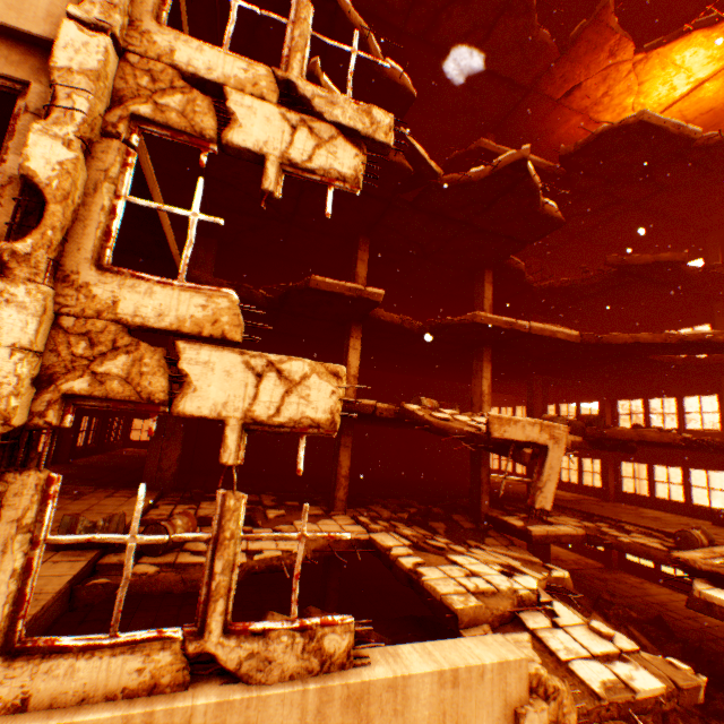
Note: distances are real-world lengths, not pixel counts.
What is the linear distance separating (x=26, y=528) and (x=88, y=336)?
1.54m

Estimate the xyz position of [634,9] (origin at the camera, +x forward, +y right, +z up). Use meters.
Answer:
(12.81, 9.63, 12.47)

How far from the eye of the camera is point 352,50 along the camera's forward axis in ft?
15.0

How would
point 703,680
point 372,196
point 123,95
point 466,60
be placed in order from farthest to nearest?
point 466,60 > point 372,196 > point 703,680 > point 123,95

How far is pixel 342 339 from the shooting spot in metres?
14.0

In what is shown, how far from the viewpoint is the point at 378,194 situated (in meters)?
9.98

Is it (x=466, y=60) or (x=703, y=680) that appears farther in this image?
(x=466, y=60)

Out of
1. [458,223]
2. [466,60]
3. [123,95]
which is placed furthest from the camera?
[466,60]

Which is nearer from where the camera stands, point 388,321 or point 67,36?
point 67,36

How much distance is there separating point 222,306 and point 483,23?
43.7ft

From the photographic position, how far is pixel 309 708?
10.1 feet

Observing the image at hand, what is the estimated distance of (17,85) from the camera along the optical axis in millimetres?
3227

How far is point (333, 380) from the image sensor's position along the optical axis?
3.79 meters

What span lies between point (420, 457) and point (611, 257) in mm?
12831

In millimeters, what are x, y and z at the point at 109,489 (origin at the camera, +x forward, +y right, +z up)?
(10586, -7394, -3722)

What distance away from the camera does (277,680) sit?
3.10 meters

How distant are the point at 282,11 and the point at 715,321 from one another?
60.9 ft

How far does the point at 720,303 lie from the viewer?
14.7 m

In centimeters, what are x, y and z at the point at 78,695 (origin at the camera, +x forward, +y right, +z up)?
(269, -211, -248)

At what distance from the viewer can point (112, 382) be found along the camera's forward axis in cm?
308

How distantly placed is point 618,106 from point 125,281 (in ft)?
57.5

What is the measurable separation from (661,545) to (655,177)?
37.8 ft

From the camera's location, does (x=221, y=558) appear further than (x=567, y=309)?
No
